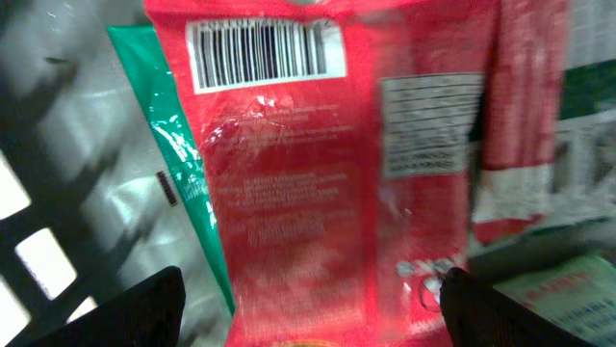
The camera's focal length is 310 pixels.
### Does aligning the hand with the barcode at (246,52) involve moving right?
No.

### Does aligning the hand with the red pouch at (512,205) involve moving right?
Yes.

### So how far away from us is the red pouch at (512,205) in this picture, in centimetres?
Roughly 13.2 centimetres.

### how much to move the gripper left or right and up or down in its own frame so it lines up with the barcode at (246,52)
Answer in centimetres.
Left: 1.7 centimetres and up: 6.4 centimetres.

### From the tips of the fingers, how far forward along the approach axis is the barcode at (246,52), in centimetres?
Roughly 2.1 centimetres.

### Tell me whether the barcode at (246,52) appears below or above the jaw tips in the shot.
Above.

